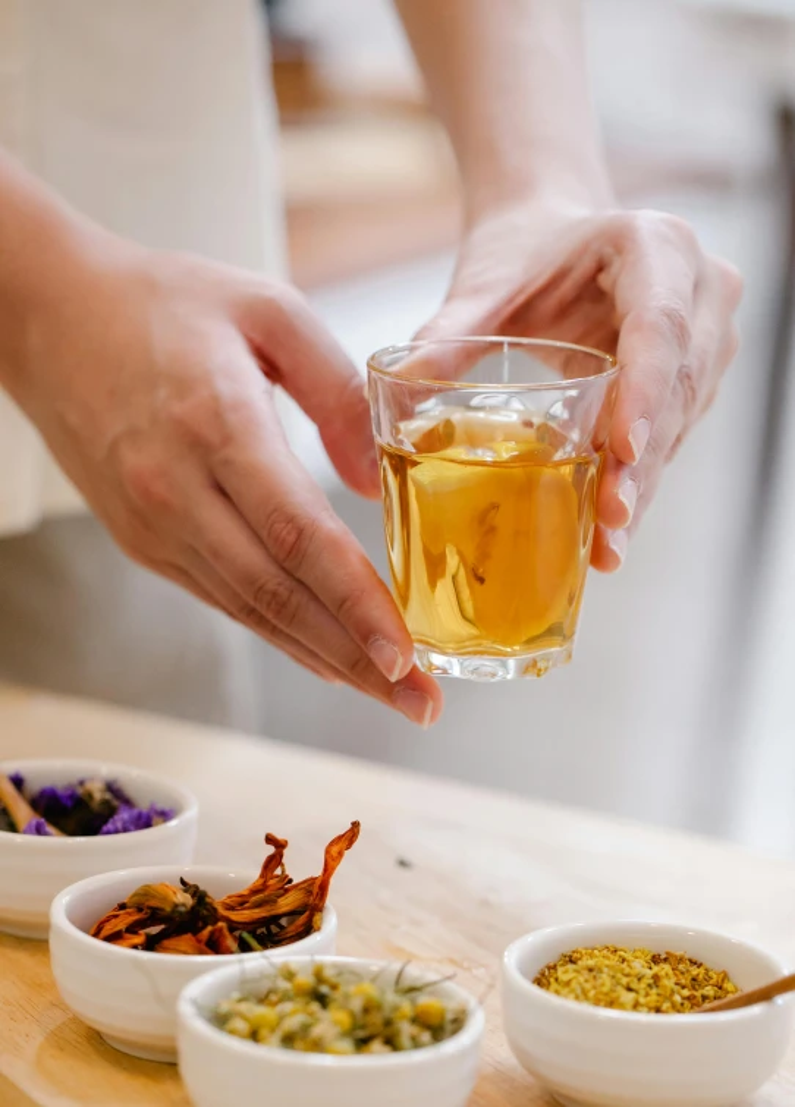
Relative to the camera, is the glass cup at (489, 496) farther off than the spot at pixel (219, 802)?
No.
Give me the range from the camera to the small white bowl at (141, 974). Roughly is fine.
Approximately 60 cm.
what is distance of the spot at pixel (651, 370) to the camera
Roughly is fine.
That's 67 cm.
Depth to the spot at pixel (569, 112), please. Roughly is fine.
About 83 cm.
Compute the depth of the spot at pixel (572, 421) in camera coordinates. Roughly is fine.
Maybe 64 cm.
